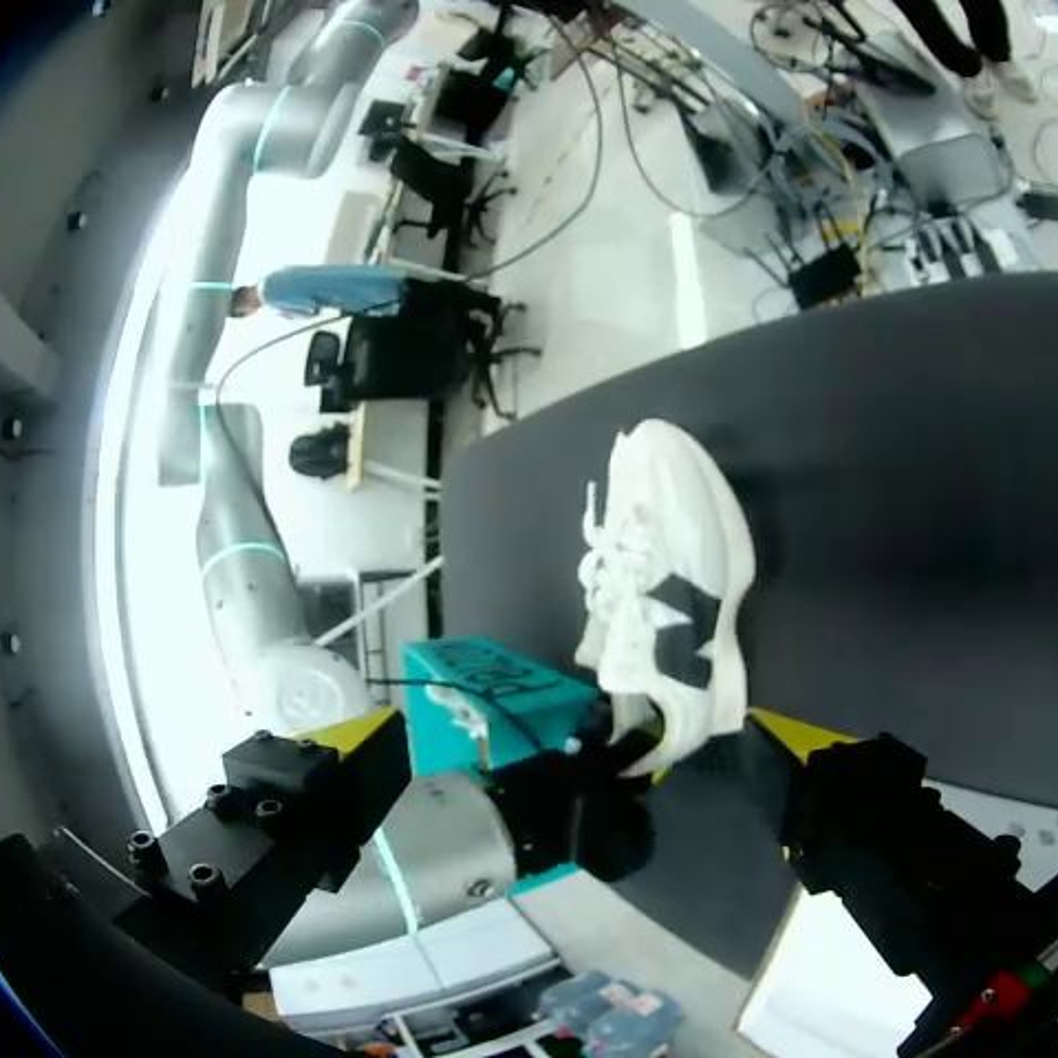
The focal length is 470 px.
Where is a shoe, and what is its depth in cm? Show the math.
Position in the image: (671, 560)
Edge pixels: (587, 598), (741, 598)
Apparent size = 741 - 587 = 154 px
Physical size: about 12.1 cm
Distance from the camera = focal length * physical size / apparent size = 470 * 12.1 / 154 = 36.9 cm
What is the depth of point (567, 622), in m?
0.629
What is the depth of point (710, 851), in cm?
41.0
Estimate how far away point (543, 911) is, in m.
2.282
